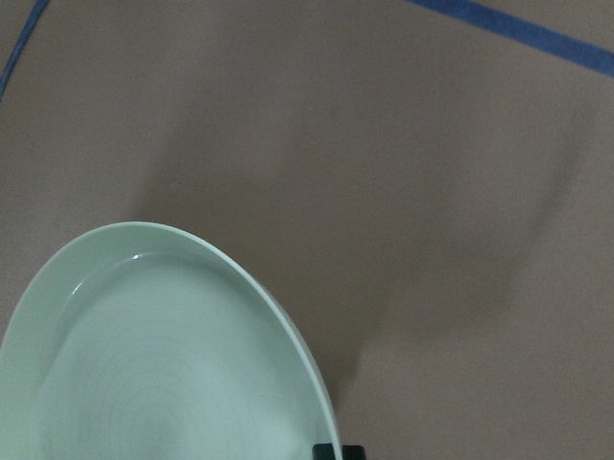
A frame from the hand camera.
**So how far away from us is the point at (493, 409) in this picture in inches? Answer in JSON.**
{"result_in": 7.4}

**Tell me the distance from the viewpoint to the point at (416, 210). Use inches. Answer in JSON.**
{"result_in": 8.0}

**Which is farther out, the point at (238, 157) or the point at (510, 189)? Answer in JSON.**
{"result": "point at (238, 157)"}

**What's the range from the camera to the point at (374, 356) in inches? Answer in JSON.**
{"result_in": 8.0}

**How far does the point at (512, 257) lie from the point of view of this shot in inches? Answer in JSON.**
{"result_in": 7.5}

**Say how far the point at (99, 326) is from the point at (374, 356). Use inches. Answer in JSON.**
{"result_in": 5.2}

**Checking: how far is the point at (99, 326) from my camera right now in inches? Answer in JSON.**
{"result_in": 8.5}

